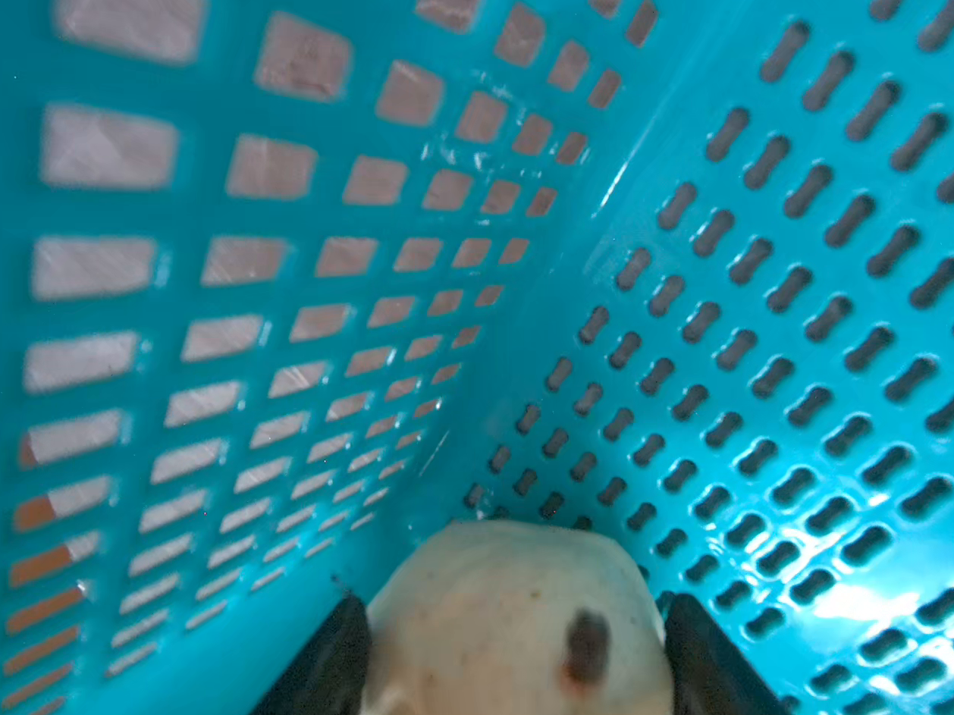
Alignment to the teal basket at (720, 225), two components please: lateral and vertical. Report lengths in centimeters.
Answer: right 4.1 and up 6.0
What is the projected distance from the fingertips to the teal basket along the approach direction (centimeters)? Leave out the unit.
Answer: 4.1
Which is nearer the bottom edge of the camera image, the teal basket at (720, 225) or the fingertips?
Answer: the fingertips
